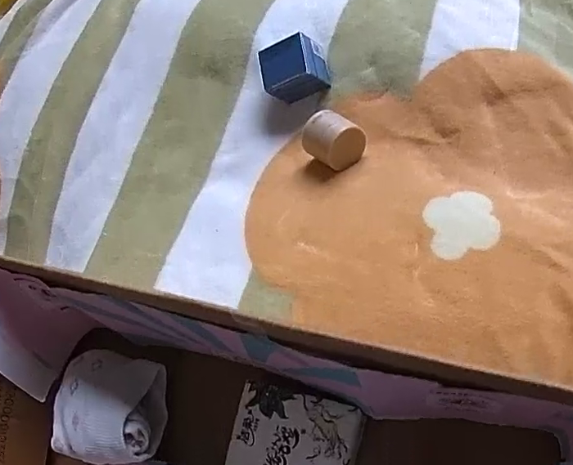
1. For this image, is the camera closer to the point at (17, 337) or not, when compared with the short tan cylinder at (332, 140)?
Yes.
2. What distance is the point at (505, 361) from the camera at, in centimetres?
Around 22.2cm.
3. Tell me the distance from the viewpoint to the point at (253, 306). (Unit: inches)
Around 11.2in.
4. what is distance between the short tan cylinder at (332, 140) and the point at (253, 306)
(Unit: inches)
Around 4.2in.
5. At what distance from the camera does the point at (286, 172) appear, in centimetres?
Around 33.1cm.
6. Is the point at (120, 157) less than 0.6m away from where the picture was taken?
Yes.
